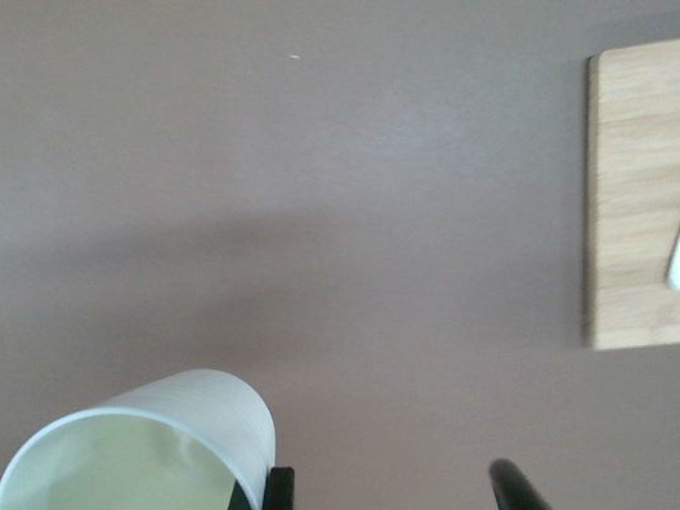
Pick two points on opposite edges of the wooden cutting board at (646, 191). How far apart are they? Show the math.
Real size ≈ 23.7 cm
Edges: (646, 45), (646, 344)
Size in the image = 344 − 45 = 299 px
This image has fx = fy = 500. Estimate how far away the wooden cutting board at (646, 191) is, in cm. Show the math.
Depth = focal length × real size ÷ size in the image = 500 × 23.7 ÷ 299 = 39.6 cm
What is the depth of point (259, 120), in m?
0.410
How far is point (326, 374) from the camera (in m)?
0.458
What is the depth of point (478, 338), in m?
0.443
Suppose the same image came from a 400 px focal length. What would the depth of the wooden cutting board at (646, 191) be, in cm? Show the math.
Depth = focal length × real size ÷ size in the image = 400 × 23.7 ÷ 299 = 31.7 cm
